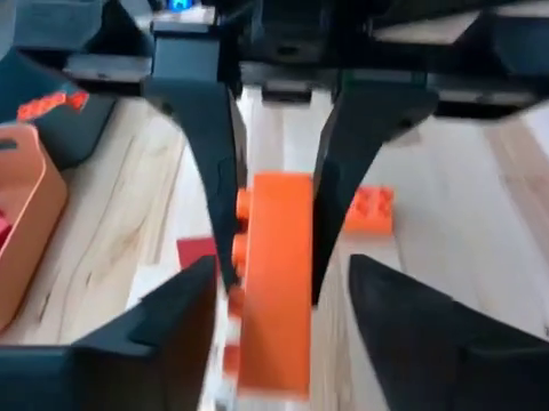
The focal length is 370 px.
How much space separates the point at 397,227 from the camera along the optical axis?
0.990ft

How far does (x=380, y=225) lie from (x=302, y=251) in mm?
200

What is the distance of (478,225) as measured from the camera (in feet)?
0.957

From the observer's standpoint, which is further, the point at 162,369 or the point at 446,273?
the point at 446,273

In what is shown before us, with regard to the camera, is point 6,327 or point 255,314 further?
point 6,327

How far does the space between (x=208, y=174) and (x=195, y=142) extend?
0.012 meters

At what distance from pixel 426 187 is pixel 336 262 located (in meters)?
0.103

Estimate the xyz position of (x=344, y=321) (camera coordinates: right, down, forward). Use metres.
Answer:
(0.049, 0.081, 0.263)

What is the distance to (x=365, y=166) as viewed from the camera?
123 millimetres

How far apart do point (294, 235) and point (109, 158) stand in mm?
375

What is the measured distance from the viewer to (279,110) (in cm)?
41.8

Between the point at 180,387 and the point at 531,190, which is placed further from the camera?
the point at 531,190

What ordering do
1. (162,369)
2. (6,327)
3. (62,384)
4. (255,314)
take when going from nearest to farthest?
(62,384)
(162,369)
(255,314)
(6,327)

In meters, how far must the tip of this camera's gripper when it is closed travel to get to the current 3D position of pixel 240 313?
0.017

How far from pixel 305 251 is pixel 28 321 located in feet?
1.013

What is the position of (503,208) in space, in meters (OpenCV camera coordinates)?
(0.176, 0.002, 0.297)

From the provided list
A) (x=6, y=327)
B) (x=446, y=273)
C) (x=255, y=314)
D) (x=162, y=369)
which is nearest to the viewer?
(x=162, y=369)

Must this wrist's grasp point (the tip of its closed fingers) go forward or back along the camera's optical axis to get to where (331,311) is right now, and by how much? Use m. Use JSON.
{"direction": "forward", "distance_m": 0.159}

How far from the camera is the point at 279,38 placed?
114mm

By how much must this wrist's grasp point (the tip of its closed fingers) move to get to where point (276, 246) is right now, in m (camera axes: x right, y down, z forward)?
(-0.002, -0.008, -0.002)

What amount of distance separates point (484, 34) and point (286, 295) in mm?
95

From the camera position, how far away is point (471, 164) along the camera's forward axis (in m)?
0.328

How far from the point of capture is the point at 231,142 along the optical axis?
121mm

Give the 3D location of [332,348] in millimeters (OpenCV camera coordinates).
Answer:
(39, 97, 253)

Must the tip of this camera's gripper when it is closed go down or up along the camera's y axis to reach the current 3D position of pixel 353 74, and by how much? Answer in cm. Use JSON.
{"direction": "up", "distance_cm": 6.3}

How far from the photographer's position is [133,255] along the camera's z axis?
32.9cm

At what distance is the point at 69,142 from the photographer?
0.396 metres
